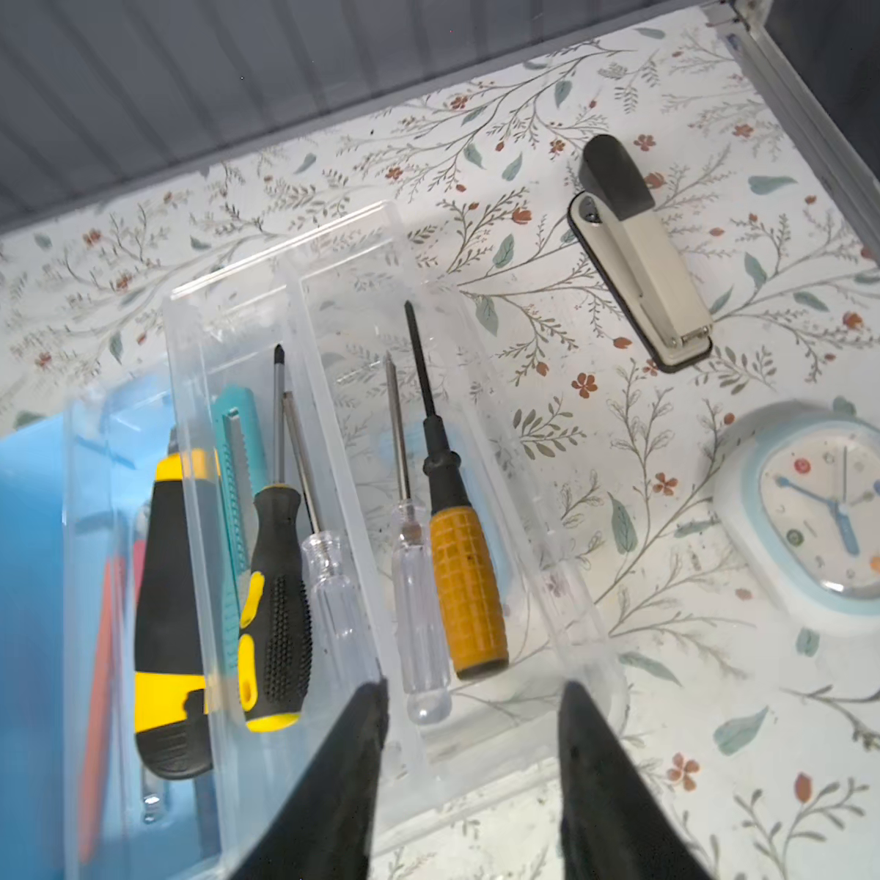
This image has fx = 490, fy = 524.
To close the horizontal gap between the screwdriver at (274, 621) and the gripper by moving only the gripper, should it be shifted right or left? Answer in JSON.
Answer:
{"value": "left"}
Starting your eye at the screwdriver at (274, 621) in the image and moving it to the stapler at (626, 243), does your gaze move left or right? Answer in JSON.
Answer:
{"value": "right"}
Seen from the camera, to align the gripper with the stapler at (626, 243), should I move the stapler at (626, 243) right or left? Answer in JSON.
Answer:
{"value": "left"}
